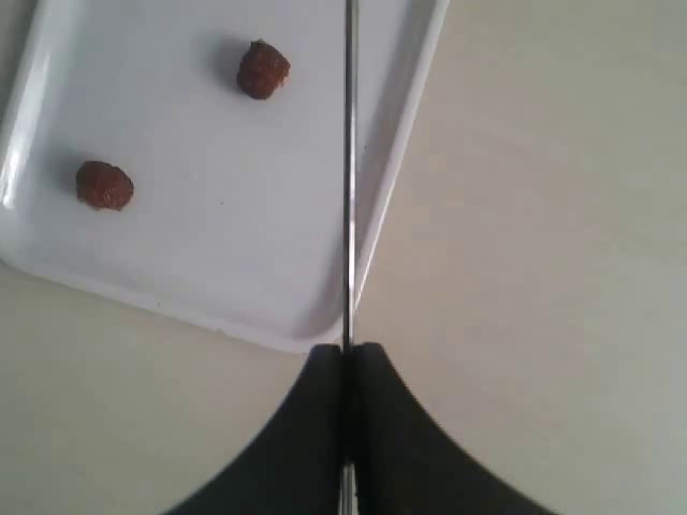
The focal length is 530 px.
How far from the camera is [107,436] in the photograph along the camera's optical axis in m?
0.268

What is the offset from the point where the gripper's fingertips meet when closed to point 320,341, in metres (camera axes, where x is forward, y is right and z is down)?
(0.141, -0.012, 0.018)

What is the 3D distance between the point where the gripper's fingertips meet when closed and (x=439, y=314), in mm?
155

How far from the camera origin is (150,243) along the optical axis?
26.9 centimetres

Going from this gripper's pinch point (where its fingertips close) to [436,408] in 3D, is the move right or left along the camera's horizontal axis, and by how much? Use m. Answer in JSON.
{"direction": "right", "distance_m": 0.046}

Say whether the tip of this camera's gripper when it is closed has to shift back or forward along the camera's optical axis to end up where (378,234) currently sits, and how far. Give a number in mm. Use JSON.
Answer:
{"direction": "forward", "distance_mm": 144}

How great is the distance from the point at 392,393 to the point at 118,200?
0.205 meters

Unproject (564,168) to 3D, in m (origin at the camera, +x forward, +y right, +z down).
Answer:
(0.269, 0.112, -0.034)

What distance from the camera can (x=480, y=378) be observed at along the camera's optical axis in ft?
0.876

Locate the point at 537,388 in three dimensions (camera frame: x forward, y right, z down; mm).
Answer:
(267, 98, 77)

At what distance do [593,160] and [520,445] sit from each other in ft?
0.485

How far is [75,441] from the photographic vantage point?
10.56 inches

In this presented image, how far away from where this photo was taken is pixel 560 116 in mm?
269

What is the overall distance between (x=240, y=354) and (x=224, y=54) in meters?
0.152

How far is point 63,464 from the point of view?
10.56 inches

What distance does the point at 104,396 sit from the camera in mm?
268

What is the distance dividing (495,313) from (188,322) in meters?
0.154

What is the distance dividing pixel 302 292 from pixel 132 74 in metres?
0.140

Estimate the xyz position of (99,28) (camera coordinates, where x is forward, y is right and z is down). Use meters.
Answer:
(0.272, -0.124, -0.106)

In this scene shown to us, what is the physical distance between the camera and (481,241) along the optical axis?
268 mm

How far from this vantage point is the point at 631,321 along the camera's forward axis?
0.877 ft

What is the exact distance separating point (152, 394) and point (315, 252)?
10.8 centimetres
